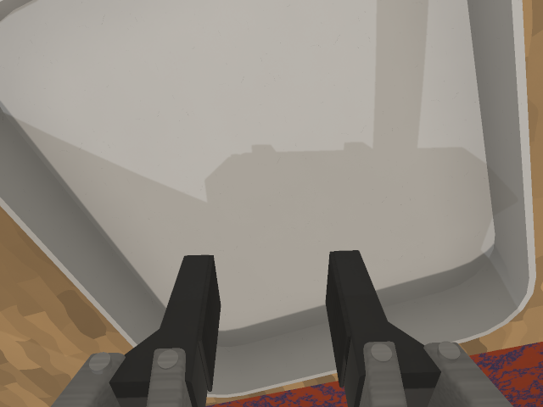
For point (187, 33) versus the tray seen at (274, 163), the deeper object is the tray seen at (274, 163).
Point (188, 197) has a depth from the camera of 25.9 cm.
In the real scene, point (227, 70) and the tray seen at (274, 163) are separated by 6.2 cm, point to point.
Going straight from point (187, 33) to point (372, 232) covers 17.3 cm.
